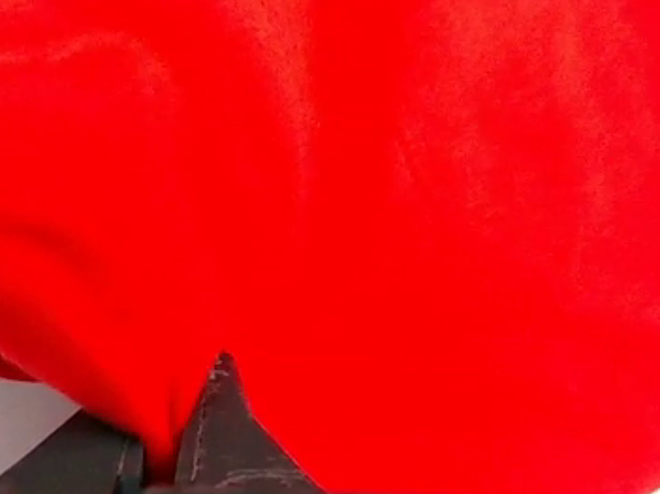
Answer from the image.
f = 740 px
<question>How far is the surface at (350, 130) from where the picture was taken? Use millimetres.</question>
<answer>approximately 165mm</answer>
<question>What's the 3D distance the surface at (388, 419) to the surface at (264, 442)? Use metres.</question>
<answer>approximately 0.07m</answer>
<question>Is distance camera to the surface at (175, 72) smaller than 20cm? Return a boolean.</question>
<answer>true</answer>
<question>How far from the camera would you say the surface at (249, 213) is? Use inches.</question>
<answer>approximately 6in</answer>
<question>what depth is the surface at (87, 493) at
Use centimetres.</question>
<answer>approximately 7cm</answer>
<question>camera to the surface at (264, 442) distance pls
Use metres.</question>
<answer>approximately 0.09m</answer>
